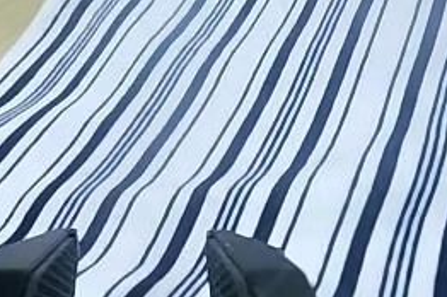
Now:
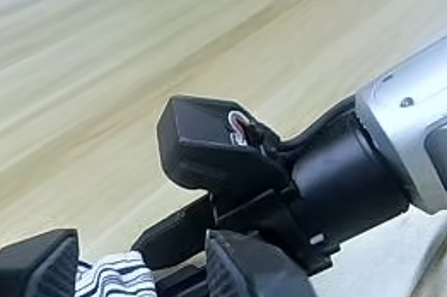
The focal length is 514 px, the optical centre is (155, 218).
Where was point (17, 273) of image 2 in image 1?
on the gripper
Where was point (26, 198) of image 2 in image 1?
out of view
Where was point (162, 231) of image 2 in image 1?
moved
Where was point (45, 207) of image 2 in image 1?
out of view
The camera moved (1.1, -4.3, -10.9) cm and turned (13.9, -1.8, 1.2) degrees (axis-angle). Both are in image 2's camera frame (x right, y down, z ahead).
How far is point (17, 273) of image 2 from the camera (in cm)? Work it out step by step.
In image 1: it moves with the camera, so can't triangulate
Depth by eye ≈ 7.7 cm
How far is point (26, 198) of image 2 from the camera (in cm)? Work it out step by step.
In image 1: out of view, so can't triangulate
Depth by eye ≈ 37.7 cm
